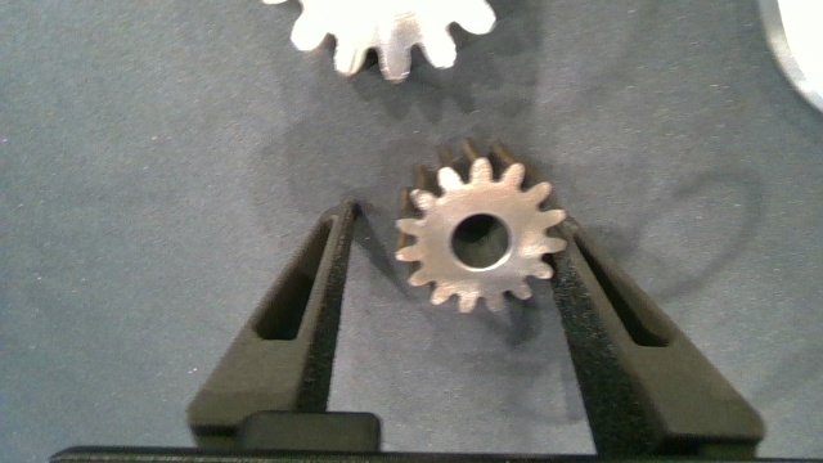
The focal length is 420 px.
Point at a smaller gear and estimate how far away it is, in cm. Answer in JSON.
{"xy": [481, 246], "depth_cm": 11.7}
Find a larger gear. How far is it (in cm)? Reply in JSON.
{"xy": [387, 26], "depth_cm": 8.1}
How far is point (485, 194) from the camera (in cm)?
10.2
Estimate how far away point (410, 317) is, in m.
0.143
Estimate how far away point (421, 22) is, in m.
0.080
